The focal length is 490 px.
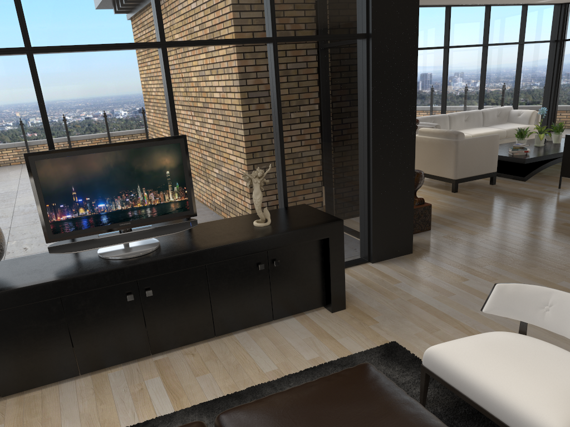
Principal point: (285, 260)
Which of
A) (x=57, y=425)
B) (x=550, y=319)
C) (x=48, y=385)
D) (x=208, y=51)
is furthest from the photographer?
(x=208, y=51)

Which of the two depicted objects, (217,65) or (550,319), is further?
(217,65)

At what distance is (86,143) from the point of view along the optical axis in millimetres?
3461

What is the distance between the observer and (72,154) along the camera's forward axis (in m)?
3.00

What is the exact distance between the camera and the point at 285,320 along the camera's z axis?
3.80 m

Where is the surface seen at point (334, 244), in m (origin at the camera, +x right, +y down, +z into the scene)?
(0.37, -0.12, 3.67)

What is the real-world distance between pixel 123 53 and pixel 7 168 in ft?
3.63

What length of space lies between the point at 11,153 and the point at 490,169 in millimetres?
6323

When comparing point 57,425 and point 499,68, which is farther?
point 499,68

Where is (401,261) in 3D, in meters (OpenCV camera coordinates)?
(1.14, 0.00, 4.79)

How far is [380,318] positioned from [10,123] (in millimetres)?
2902

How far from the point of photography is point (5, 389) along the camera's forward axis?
3.03 metres

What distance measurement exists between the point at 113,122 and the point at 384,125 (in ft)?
7.50

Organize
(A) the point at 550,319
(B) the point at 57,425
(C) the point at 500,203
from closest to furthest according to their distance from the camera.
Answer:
(A) the point at 550,319, (B) the point at 57,425, (C) the point at 500,203

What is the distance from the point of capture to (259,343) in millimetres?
3503

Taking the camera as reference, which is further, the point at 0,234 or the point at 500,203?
the point at 500,203

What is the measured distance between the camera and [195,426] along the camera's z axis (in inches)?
79.6

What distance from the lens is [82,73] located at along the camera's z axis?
3.32 m

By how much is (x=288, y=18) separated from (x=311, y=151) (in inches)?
41.5

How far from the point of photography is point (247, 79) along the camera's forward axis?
12.5 feet

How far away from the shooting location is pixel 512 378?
218 cm

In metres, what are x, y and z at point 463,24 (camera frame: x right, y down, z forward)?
(3.36, -4.46, 9.27)

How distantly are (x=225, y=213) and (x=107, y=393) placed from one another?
170 centimetres
